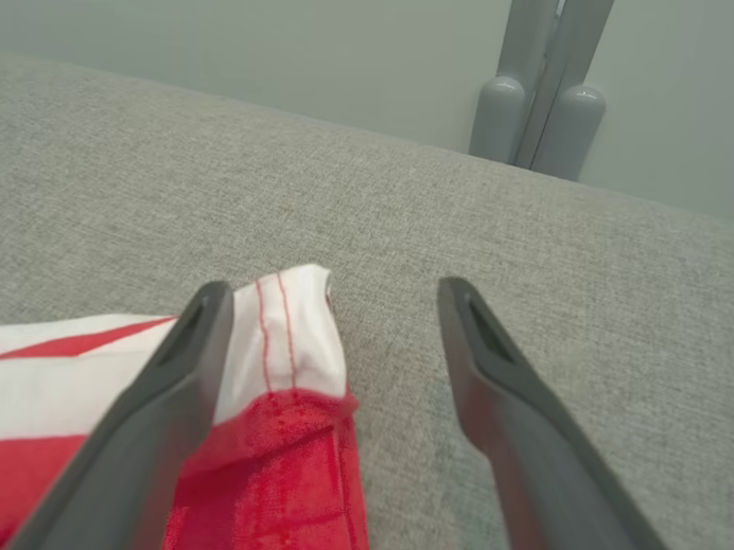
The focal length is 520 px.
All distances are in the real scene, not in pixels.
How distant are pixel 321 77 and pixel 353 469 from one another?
1.562ft

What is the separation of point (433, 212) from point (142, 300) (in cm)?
10.2

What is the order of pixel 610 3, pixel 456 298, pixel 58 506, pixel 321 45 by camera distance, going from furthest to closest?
pixel 321 45 → pixel 610 3 → pixel 456 298 → pixel 58 506

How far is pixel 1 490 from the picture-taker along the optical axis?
0.290 feet

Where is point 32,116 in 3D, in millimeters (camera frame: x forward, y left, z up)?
(217, 149, 71)

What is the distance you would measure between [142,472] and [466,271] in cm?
12.2

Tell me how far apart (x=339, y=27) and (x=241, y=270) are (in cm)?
39.3

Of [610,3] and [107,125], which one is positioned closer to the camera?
[107,125]

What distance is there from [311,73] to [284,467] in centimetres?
48.5

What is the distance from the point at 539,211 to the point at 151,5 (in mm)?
514

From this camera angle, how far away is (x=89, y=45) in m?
0.590

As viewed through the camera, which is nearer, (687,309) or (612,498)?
(612,498)

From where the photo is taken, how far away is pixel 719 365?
0.151 m

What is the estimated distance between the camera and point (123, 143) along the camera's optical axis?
8.07 inches

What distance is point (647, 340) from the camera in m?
0.155

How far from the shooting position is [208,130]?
215mm

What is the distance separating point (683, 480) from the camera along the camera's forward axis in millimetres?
128

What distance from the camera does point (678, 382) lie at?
146 millimetres

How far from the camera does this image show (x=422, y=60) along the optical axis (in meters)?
0.478

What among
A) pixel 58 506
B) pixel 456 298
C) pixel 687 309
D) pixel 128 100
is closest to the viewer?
pixel 58 506

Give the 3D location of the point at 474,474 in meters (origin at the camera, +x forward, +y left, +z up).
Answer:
(0.125, -0.025, -0.046)

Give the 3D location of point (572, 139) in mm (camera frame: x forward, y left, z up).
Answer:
(489, -186, 124)

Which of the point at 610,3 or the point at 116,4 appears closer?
the point at 610,3
